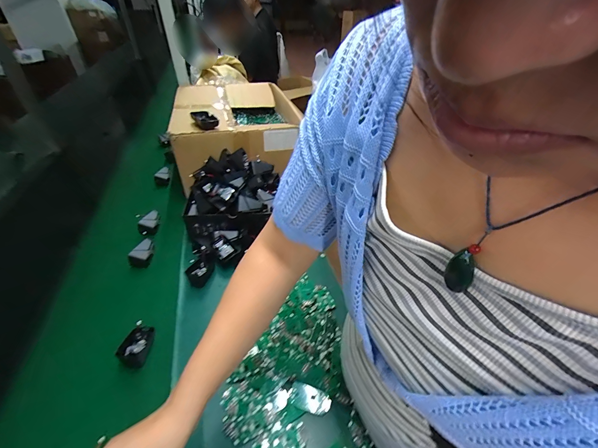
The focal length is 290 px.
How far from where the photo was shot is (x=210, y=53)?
1.978 meters

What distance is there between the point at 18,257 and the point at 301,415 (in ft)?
5.676

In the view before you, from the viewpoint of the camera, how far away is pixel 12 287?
4.880 ft

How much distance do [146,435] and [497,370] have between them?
0.298 m

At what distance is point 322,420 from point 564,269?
425mm

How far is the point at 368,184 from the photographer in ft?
0.704

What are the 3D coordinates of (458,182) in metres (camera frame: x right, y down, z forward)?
(0.094, -0.025, 0.168)

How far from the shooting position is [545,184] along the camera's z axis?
0.131 metres

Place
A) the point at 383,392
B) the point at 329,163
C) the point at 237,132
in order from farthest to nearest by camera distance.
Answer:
the point at 237,132, the point at 383,392, the point at 329,163

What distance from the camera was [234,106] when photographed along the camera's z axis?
104.7 centimetres

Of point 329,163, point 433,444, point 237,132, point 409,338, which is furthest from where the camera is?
point 237,132

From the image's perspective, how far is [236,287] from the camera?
33.3 centimetres

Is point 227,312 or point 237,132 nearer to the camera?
point 227,312

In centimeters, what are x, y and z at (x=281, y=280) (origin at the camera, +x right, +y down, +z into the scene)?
(-2.1, 6.8, 34.8)

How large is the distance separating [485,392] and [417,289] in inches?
2.74

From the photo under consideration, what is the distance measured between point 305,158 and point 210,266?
0.466 m

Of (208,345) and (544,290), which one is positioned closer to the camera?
(544,290)

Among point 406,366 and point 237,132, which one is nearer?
point 406,366

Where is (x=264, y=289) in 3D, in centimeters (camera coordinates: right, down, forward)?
(-4.1, 7.8, 33.9)

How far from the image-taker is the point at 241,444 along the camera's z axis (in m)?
0.416

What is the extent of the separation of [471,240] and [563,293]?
4.6 cm

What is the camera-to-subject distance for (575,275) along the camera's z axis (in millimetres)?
128

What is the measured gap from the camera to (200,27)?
1864 millimetres
